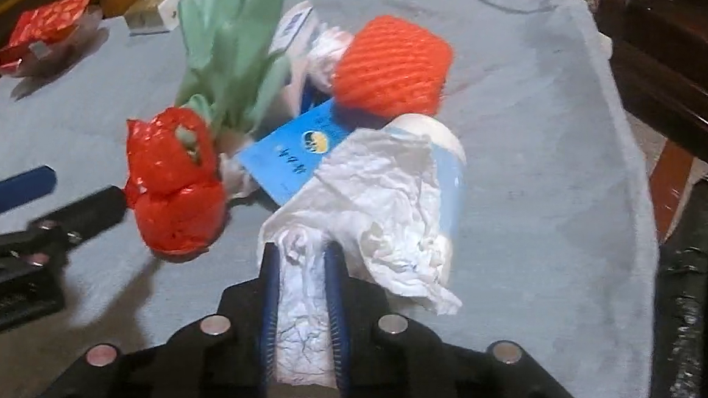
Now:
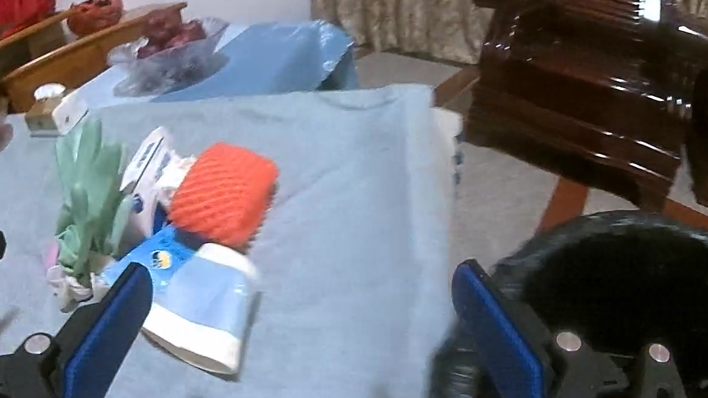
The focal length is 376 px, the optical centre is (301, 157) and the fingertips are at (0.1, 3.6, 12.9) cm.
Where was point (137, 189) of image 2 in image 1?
[286, 57]
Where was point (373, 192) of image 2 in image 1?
[558, 91]
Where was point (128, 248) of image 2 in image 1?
[273, 126]
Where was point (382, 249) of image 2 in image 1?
[584, 149]
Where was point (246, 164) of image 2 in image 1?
[423, 37]
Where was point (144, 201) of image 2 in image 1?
[292, 73]
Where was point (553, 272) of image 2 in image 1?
out of view
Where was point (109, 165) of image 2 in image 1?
[267, 11]
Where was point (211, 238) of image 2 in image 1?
[395, 113]
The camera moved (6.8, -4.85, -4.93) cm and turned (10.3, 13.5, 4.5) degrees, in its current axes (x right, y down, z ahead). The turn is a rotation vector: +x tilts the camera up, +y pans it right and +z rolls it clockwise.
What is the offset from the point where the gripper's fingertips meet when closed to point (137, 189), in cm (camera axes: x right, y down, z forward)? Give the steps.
Match in image 1: (286, 57)
Lens distortion: too large to triangulate
Depth ≈ 30.5 cm
Right of the camera ≈ -14.3 cm
Down from the camera ≈ 2.8 cm
From the fingertips = (right, down, depth) − fingertips = (-14.3, 2.8, 30.5) − (0.1, 3.6, 12.9) = (-14.4, -0.8, 17.6) cm
Is that point where the fingertips would close? no
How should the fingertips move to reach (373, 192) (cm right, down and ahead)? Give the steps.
Match in image 1: (558, 91)
Lens distortion: too large to triangulate
Depth ≈ 33.4 cm
Right of the camera ≈ 6.6 cm
Down from the camera ≈ 3.2 cm
From the fingertips = (right, down, depth) − fingertips = (6.6, 3.2, 33.4) − (0.1, 3.6, 12.9) = (6.5, -0.4, 20.5) cm
Is that point where the fingertips would close? no
